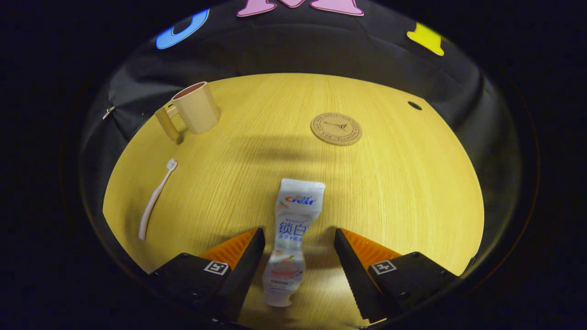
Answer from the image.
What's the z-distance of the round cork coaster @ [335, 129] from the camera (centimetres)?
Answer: 24.2
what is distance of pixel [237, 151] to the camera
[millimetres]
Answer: 220
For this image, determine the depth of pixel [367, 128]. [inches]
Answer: 9.7
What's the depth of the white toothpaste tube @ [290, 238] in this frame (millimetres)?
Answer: 142
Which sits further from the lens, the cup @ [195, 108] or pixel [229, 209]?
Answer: cup @ [195, 108]
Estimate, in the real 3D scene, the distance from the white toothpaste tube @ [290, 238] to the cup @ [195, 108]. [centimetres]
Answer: 27.9
